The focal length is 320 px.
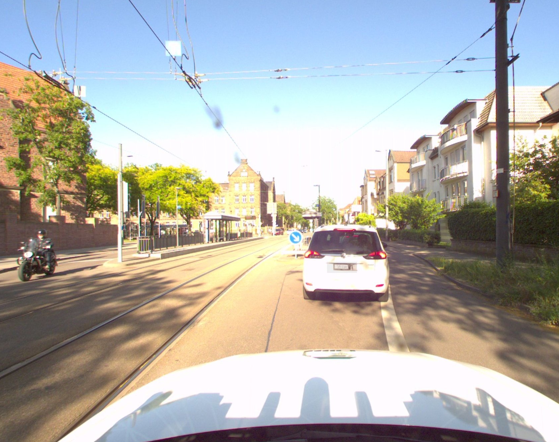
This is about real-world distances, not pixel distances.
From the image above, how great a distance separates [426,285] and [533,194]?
11.2 metres

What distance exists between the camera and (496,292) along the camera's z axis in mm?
6356

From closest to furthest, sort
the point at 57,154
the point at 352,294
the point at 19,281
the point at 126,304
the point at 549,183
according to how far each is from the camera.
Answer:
the point at 352,294 < the point at 126,304 < the point at 19,281 < the point at 549,183 < the point at 57,154

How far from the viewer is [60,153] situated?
33547 mm

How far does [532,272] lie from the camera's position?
6474 millimetres

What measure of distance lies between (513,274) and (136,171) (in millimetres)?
64153

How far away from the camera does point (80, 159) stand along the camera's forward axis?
36.4m

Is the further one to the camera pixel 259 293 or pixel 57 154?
pixel 57 154

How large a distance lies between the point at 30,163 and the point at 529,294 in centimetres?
4142

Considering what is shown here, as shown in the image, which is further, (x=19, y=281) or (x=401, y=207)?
(x=401, y=207)

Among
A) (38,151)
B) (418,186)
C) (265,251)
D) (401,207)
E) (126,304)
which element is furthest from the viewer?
(38,151)

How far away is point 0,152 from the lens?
118 feet

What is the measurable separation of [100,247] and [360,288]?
32.4m

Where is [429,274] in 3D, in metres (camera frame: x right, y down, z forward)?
(5.15, 1.78, 10.35)

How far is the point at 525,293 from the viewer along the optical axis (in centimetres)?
556

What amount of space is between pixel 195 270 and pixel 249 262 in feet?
10.3

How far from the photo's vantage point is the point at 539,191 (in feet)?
47.3

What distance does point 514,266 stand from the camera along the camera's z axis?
6664mm

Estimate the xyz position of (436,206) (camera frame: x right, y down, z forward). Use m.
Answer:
(13.86, -1.25, 26.58)

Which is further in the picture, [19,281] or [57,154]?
[57,154]

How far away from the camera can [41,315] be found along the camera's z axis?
6914mm

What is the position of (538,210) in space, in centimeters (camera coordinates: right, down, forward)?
(932, -36, 1039)

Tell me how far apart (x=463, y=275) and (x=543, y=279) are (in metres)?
3.66
